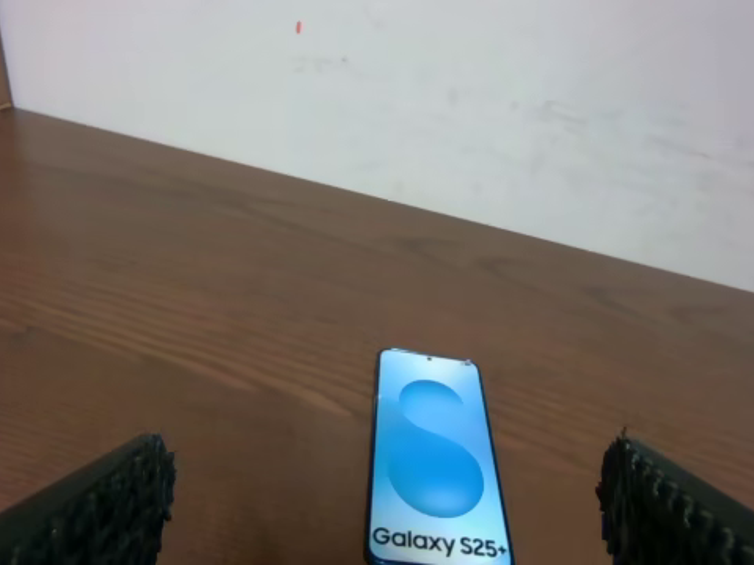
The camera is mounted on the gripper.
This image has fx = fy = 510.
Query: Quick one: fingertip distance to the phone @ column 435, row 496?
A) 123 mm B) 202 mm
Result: B
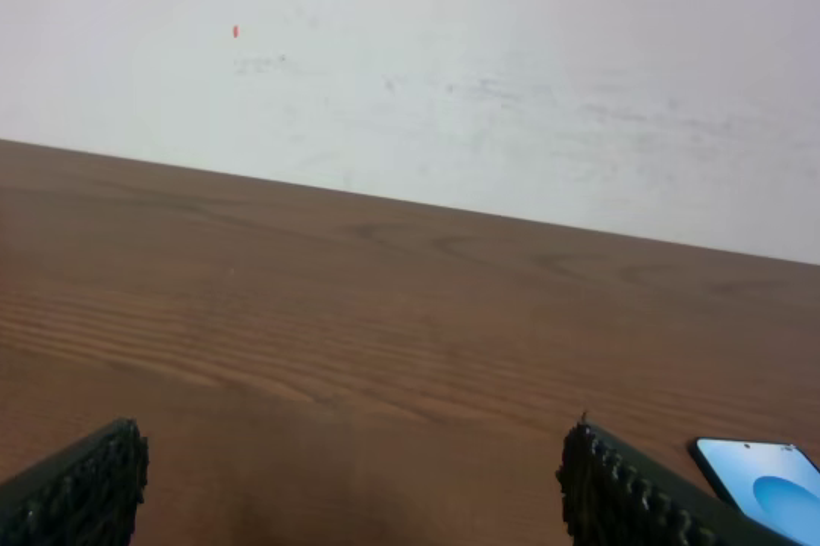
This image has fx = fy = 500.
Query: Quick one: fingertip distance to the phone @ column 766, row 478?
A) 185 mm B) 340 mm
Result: B
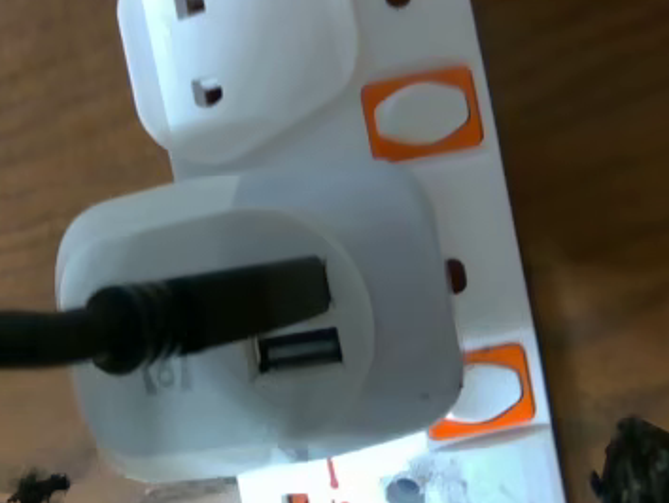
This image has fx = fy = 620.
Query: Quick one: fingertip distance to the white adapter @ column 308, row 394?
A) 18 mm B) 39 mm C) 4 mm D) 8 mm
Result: A
